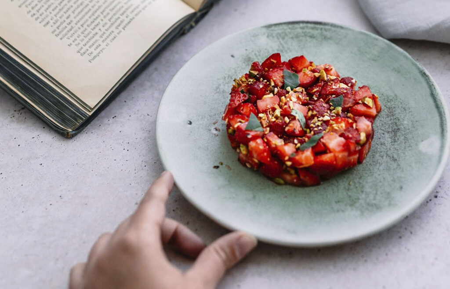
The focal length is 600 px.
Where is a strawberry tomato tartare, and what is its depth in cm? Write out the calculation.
Pixel: (299, 120)
Endpoints: (225, 111), (372, 130)
Span in the image = √((372 − 225)² + (130 − 111)²) = 148 px
Actual span ≈ 9.7 cm
Depth = focal length × actual span ÷ span in the image = 600 × 9.7 ÷ 148 = 39.3 cm
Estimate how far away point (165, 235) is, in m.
0.365
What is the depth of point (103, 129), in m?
0.455
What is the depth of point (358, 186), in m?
0.382
